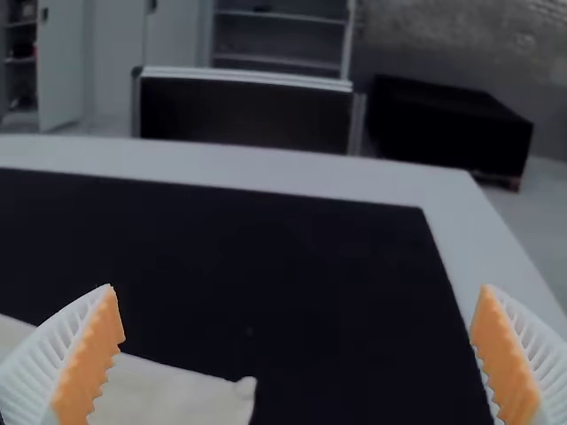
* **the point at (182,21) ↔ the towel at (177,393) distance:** 3352 millimetres.
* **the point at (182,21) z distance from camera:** 3262 millimetres.
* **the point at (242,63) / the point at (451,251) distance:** 3282 millimetres.
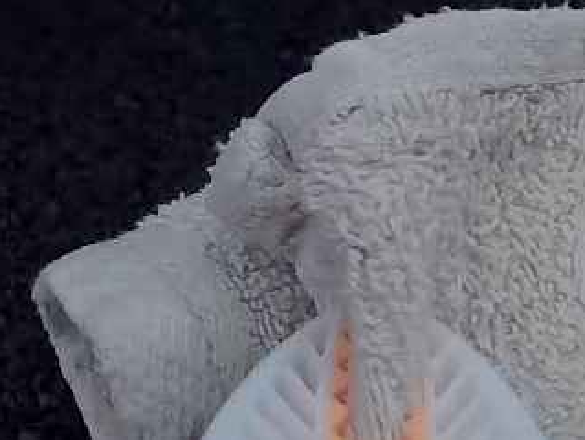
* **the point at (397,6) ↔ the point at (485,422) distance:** 100 millimetres.
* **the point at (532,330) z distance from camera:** 129 millimetres.
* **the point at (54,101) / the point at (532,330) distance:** 90 millimetres.
